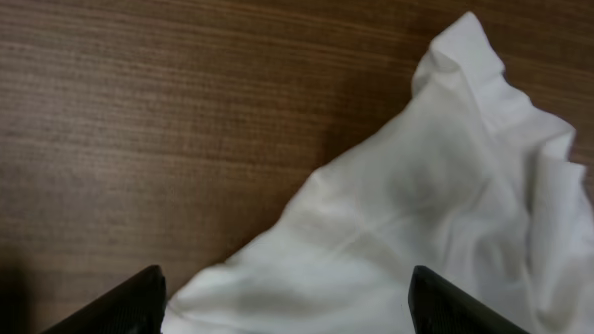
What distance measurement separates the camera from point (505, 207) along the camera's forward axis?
0.172 meters

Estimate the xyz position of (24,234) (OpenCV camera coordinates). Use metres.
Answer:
(-0.117, 0.029, 0.136)

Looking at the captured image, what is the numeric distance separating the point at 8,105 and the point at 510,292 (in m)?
0.257

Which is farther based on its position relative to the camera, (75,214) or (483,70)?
(483,70)

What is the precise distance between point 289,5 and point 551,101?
14.8 cm

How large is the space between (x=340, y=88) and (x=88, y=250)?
0.446ft

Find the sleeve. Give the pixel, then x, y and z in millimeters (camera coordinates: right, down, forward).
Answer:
(470, 157), at (89, -5, 168)

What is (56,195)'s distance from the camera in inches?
5.41

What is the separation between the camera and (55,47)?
0.136 m

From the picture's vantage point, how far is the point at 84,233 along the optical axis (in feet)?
0.457

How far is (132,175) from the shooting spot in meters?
0.142

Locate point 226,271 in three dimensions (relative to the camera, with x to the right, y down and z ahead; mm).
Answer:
(-33, 48, 149)

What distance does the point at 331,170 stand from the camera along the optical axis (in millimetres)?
157

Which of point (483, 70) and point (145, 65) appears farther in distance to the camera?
point (483, 70)

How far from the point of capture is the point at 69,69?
0.451 feet

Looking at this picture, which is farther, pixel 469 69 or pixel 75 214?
pixel 469 69

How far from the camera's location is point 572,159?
17.8cm

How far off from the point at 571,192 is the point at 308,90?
0.508 feet
